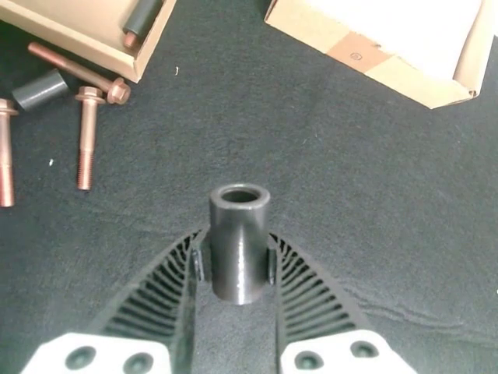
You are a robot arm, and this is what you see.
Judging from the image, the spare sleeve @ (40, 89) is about 3.4 centimeters long.
